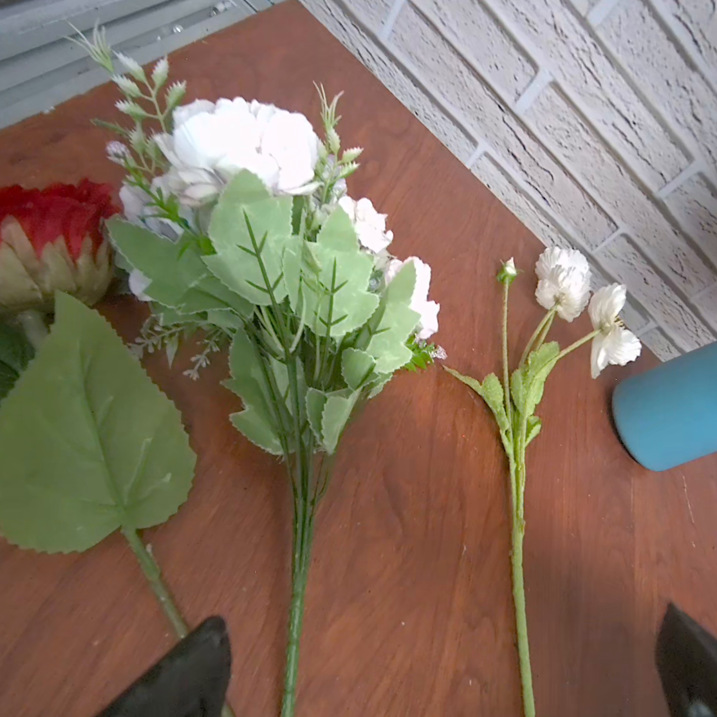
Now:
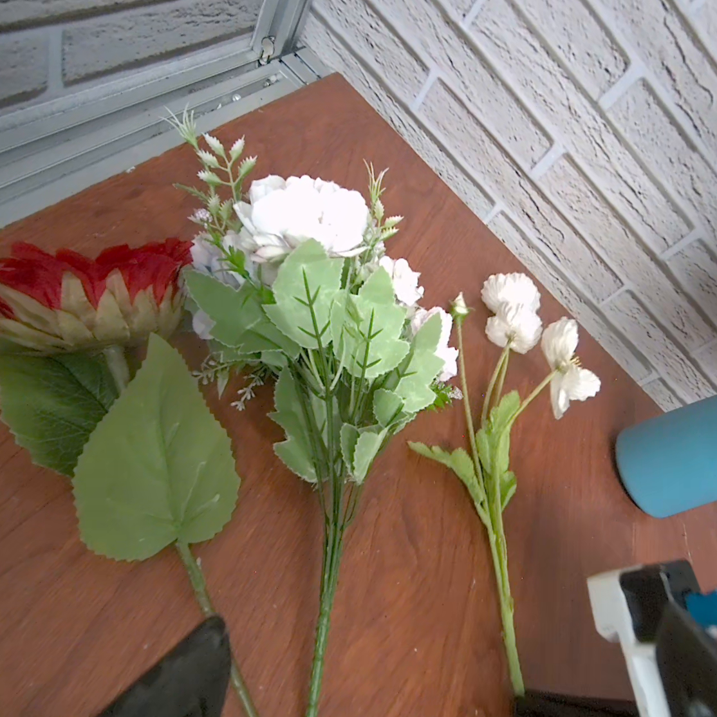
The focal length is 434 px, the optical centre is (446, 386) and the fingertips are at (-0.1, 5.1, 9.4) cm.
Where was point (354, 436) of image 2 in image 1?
[320, 401]
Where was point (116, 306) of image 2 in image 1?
[18, 262]
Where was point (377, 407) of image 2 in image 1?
[346, 369]
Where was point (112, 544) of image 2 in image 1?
[42, 535]
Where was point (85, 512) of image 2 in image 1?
[1, 501]
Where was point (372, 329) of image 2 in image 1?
[335, 281]
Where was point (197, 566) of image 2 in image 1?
[147, 553]
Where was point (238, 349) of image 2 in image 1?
[179, 309]
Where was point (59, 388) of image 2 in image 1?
out of view
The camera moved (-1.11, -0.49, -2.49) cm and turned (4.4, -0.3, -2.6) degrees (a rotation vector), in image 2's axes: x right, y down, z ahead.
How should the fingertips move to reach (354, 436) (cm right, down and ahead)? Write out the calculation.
Same point in image 1: (320, 401)
Lens distortion: small
Without the rotation = (320, 401) rotated by (-4.4, 0.3, 2.6) degrees = (321, 429)
Disparity in x = 321 − 354 = -33 px
Pixels from centre = 321 − 446 = -125 px
Depth = (focal length × move right − pixels from centre × move ahead) / disparity = (434 × (-1.11) − (-125) × (-2.49)) / (-33) = (-481.74 − 311.25) / (-33) = -792.99 / (-33) = 24.0 cm
Right of the camera ≈ -5.1 cm
Down from the camera ≈ 2.6 cm
From the fingertips = (right, down, depth) − fingertips = (-5.1, 2.6, 24.0) − (-0.1, 5.1, 9.4) = (-5.0, -2.5, 14.6) cm
Between the fingers? no
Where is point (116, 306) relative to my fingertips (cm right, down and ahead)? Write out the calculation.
Same point in image 1: (18, 262)
Lens distortion: small
Without the rotation = (18, 262) rotated by (-4.4, 0.3, 2.6) degrees = (36, 279)
Disparity in x = 36 − 116 = -80 px
Pixels from centre = 36 − 446 = -410 px
Depth = (focal length × move right − pixels from centre × move ahead) / disparity = (434 × (-1.11) − (-410) × (-2.49)) / (-80) = (-481.74 − 1020.9) / (-80) = -1502.64 / (-80) = 18.8 cm
Right of the camera ≈ -14.3 cm
Down from the camera ≈ -3.3 cm
From the fingertips = (right, down, depth) − fingertips = (-14.3, -3.3, 18.8) − (-0.1, 5.1, 9.4) = (-14.2, -8.4, 9.4) cm
Between the fingers? no
